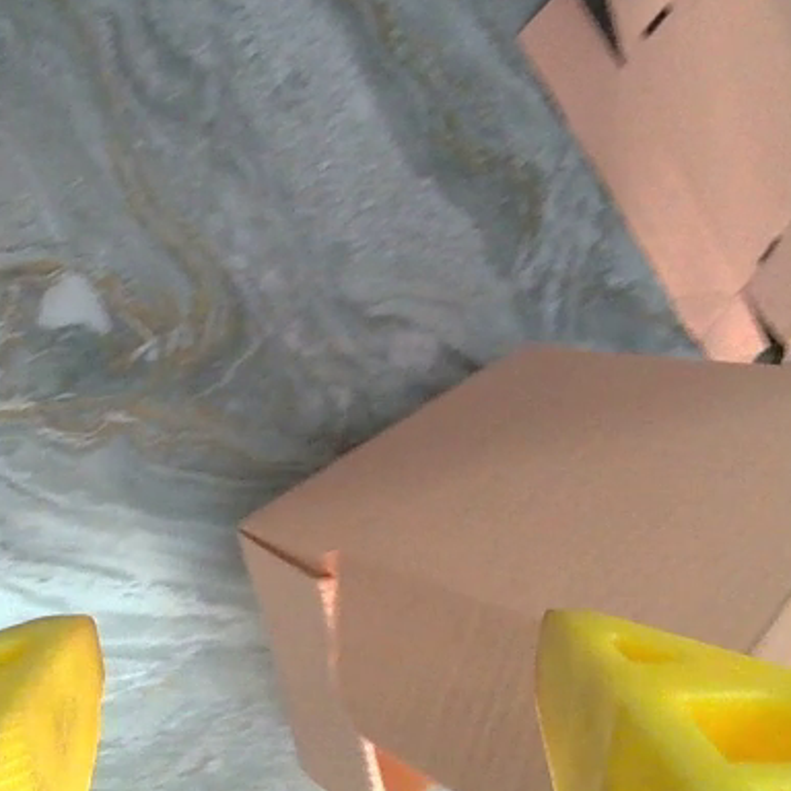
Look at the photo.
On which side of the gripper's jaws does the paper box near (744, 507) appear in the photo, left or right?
right
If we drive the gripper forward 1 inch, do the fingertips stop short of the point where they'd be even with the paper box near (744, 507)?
yes
